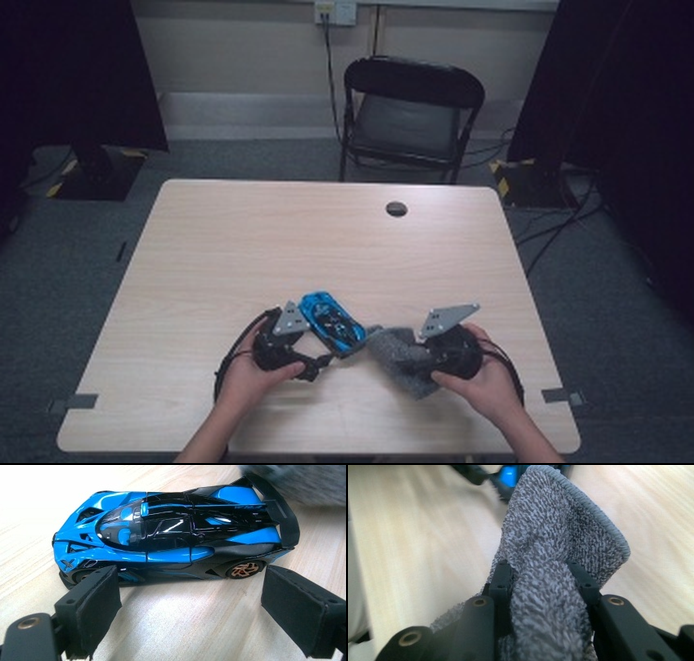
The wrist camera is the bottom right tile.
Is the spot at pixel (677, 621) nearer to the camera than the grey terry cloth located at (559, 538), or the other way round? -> The grey terry cloth located at (559, 538).
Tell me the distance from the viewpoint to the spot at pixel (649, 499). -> About 17.7 cm.
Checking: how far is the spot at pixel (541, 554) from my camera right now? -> About 8.8 cm.
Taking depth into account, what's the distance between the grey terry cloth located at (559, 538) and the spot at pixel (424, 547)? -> About 13.7 cm.
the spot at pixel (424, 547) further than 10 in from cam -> Nope.
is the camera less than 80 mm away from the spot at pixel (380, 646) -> Nope.
